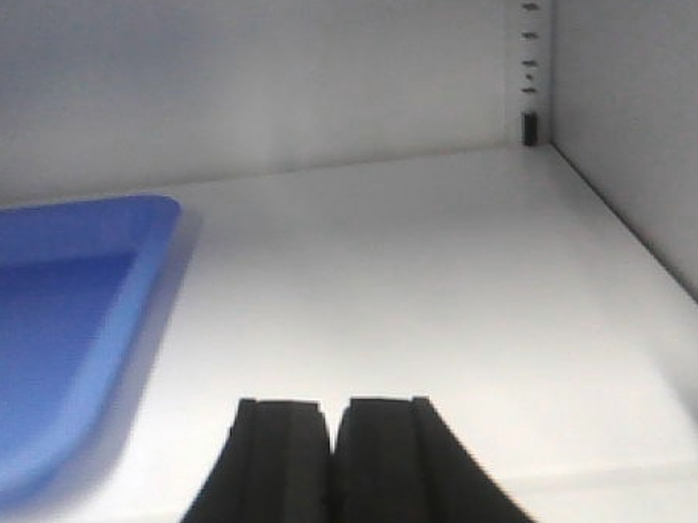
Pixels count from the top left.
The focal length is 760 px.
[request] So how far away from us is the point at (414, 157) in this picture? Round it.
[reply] About 57 cm
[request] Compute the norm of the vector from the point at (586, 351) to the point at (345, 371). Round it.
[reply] About 10 cm
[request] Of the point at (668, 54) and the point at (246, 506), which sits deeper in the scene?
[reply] The point at (668, 54)
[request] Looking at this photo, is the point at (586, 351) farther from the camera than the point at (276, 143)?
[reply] No
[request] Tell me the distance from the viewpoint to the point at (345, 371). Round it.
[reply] About 31 cm
